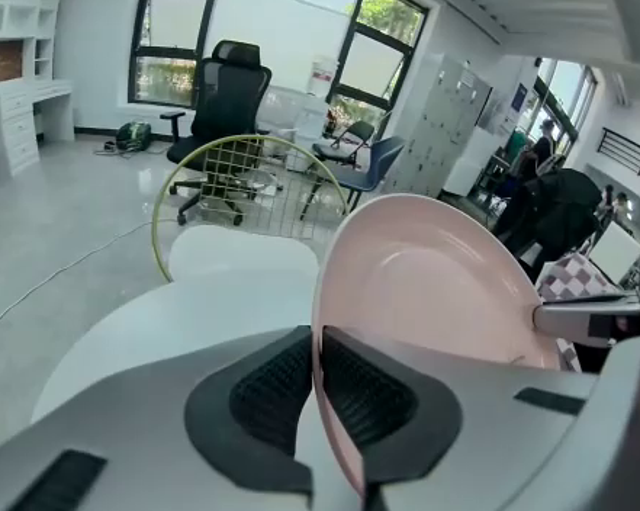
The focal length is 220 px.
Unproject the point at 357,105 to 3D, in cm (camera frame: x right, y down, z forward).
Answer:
(52.0, -197.8, 247.3)

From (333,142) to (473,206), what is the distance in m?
2.23

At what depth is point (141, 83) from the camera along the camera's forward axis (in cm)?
172.6

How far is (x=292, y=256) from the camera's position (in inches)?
25.37

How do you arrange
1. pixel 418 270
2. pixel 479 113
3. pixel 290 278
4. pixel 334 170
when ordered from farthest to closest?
pixel 479 113 > pixel 334 170 > pixel 290 278 > pixel 418 270

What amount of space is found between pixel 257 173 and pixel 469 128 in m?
2.65

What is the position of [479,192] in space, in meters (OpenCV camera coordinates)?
(2.806, -1.012, 3.254)

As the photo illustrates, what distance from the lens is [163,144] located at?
6.446ft

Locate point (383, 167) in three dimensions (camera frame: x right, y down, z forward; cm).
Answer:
(41.3, -55.2, 129.7)

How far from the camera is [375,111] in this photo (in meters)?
2.56

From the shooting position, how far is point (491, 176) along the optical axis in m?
3.08

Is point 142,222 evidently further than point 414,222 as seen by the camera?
Yes

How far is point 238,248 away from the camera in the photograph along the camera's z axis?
0.60 meters

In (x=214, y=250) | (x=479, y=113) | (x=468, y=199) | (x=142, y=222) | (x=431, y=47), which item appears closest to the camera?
(x=214, y=250)

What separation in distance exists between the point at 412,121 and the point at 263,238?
2.46 meters

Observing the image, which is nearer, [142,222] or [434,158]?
[142,222]

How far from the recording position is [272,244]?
2.146 feet

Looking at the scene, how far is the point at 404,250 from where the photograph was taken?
0.538ft

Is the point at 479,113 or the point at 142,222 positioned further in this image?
the point at 479,113

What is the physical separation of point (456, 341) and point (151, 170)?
2.26 meters

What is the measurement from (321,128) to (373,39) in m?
1.48

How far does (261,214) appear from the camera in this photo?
1.57 meters

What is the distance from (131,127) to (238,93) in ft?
4.80
